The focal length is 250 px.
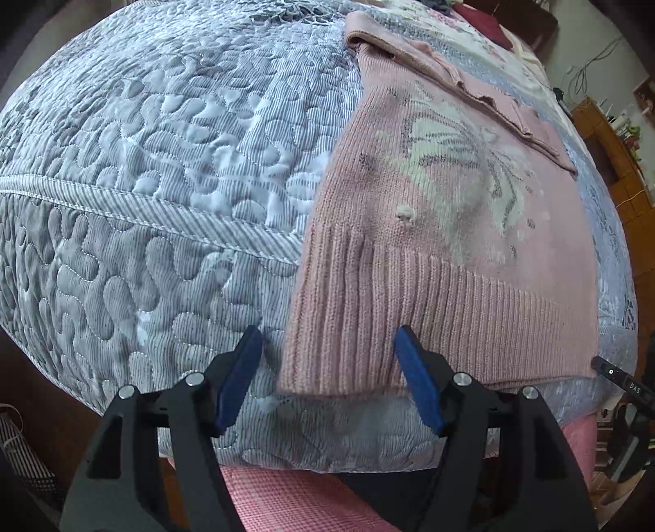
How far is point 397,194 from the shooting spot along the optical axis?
14.0 centimetres

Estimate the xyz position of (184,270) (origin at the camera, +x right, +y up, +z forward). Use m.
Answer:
(-0.074, -0.001, 0.115)

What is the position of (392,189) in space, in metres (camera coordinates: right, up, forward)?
(0.037, 0.047, 0.141)

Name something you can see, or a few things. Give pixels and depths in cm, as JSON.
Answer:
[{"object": "grey-blue quilted bedspread", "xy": [163, 172], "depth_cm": 11.6}, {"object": "small pink knitted sweater", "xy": [442, 228], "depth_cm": 14.3}]

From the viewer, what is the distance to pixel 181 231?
11.7 cm

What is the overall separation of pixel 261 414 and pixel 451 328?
0.116m

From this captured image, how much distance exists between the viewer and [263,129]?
144 mm

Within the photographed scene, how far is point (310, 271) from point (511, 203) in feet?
0.704

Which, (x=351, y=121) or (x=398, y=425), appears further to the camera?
(x=351, y=121)

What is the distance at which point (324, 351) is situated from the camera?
112 millimetres

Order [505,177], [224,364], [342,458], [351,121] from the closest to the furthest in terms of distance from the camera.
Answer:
[224,364], [342,458], [351,121], [505,177]

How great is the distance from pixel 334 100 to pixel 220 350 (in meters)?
0.198

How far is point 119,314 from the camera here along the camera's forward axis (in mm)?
99

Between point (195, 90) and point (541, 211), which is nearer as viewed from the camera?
point (195, 90)

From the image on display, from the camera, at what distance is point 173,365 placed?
0.104m

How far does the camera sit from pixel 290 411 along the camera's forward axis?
11.1cm

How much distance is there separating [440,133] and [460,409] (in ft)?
0.659

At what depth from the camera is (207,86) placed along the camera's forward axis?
13.5 cm
